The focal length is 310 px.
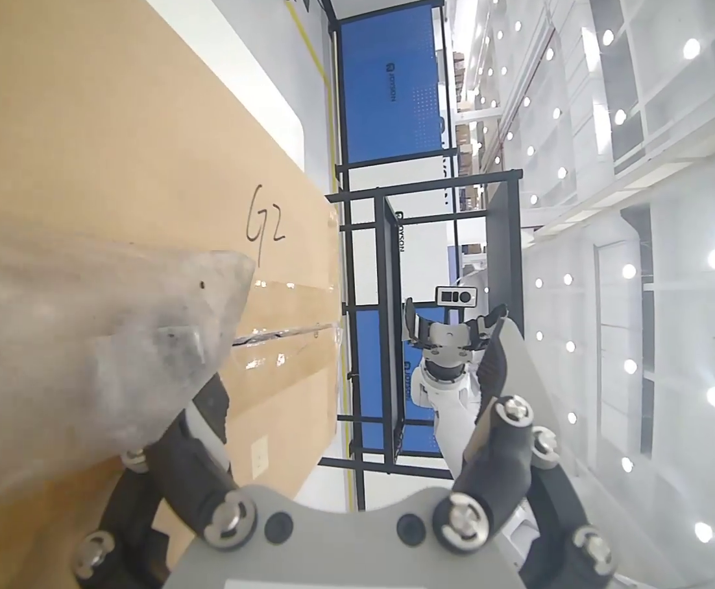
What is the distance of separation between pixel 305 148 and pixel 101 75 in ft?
8.804

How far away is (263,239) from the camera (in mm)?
176

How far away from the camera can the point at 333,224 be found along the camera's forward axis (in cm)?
31.9

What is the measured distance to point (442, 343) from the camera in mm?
444

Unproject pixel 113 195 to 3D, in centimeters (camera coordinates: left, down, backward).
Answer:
(7.1, -2.9, -8.6)

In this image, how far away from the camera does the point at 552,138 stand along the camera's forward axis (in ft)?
14.697

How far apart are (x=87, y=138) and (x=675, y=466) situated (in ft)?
19.124

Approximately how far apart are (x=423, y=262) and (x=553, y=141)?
320.6cm

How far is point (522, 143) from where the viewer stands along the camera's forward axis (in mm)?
4620

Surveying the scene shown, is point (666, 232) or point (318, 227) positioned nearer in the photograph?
point (318, 227)

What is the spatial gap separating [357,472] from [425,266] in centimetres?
222.7

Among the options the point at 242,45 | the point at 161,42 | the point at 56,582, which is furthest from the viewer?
the point at 242,45

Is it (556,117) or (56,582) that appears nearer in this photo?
(56,582)

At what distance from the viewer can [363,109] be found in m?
3.162

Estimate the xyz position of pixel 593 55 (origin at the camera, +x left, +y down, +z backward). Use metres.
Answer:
(-2.614, -2.648, -3.365)

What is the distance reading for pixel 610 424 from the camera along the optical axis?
414.6cm

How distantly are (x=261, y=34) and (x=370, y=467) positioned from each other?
237.2 centimetres

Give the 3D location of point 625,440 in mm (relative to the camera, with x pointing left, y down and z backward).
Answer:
(-3543, 1920, -3901)

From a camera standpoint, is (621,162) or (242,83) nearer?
(242,83)

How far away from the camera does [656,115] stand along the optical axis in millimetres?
3182

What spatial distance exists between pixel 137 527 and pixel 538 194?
5.610m

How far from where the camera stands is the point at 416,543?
0.174 feet

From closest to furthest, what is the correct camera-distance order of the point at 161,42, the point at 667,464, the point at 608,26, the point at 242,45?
the point at 161,42 → the point at 242,45 → the point at 608,26 → the point at 667,464
